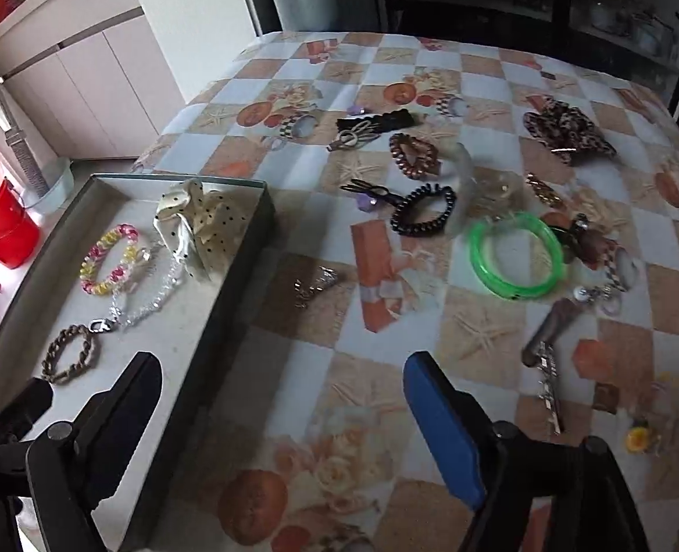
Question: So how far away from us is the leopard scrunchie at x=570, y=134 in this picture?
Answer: Measured from the camera, the leopard scrunchie at x=570, y=134 is 11.2 in away.

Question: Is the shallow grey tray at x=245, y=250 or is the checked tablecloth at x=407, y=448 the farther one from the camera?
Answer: Checking the shallow grey tray at x=245, y=250 against the checked tablecloth at x=407, y=448, the farther from the camera turns out to be the shallow grey tray.

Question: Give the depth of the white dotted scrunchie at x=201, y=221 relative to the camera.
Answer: Looking through the camera, the white dotted scrunchie at x=201, y=221 is about 9.6 in away.

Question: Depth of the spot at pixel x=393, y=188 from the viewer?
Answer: The estimated depth of the spot at pixel x=393, y=188 from the camera is 11.8 in.

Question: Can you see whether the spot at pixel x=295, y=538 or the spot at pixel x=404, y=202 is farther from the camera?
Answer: Between the spot at pixel x=404, y=202 and the spot at pixel x=295, y=538, the one that lies farther from the camera is the spot at pixel x=404, y=202.

